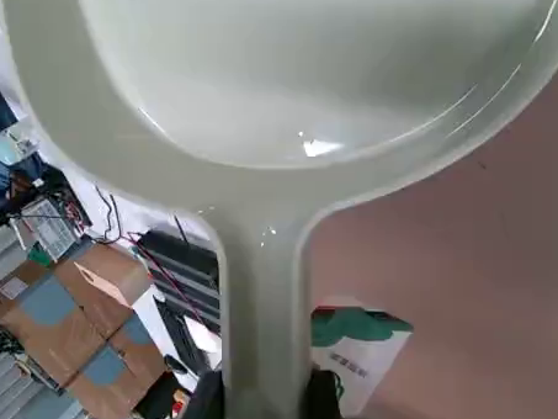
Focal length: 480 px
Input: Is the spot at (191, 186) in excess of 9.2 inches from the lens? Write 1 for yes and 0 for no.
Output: 0
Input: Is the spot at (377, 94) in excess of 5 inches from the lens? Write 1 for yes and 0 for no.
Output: 1
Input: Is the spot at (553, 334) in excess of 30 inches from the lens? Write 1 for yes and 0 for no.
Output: 0
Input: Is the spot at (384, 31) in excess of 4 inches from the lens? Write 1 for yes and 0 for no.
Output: 1
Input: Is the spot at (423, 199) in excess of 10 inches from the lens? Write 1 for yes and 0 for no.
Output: 1
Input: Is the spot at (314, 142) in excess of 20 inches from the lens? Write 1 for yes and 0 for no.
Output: 0
